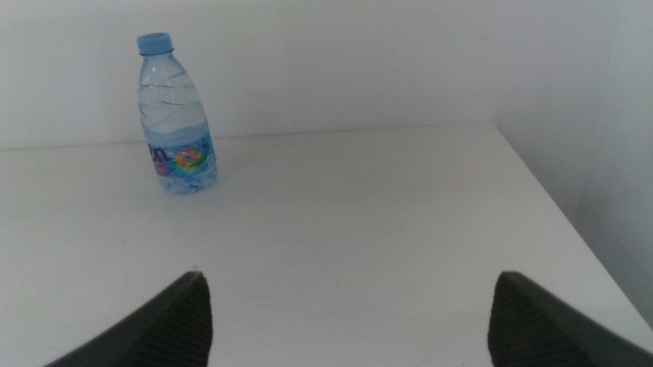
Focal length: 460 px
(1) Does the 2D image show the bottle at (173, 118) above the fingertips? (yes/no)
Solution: Yes.
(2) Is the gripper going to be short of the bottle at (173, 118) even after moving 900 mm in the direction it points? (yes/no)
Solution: no
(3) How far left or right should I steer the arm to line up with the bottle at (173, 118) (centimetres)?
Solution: Something like 16.4 cm to the left.
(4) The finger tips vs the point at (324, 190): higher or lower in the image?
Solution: In the image, the finger tips appear lower than the point at (324, 190).
